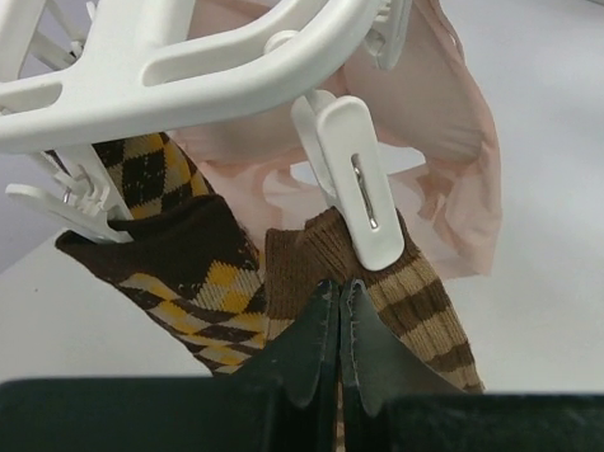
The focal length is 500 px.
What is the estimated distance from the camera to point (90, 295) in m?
0.579

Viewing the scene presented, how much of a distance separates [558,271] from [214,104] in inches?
16.32

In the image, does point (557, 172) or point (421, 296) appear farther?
point (557, 172)

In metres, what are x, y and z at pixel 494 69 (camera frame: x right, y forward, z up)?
(0.240, 0.605, 0.197)

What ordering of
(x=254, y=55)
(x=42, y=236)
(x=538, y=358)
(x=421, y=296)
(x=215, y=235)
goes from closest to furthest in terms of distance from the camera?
(x=254, y=55) < (x=421, y=296) < (x=215, y=235) < (x=538, y=358) < (x=42, y=236)

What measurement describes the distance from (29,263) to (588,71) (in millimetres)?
715

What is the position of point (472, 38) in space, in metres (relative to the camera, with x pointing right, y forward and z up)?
(0.227, 0.646, 0.250)

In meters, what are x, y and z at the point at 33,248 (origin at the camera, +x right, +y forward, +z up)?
(-0.339, 0.650, -0.028)

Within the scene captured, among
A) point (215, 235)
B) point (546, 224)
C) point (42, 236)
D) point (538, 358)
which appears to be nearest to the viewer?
point (215, 235)

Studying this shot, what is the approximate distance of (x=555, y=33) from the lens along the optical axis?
0.610m

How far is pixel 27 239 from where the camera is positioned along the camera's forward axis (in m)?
0.642

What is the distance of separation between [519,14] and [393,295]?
2.111ft

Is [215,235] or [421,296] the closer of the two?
[421,296]

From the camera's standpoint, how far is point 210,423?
3.3 cm

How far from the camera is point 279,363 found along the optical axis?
0.085 metres

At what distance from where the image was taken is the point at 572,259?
1.450ft

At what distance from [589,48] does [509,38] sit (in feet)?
0.320

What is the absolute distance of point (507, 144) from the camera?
0.535 metres

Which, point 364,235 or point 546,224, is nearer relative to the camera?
point 364,235

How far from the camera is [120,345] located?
529 mm

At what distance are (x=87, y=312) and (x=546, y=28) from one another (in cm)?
65.9

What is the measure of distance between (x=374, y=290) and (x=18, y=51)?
6.06 inches

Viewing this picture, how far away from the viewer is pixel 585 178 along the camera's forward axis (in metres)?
0.484
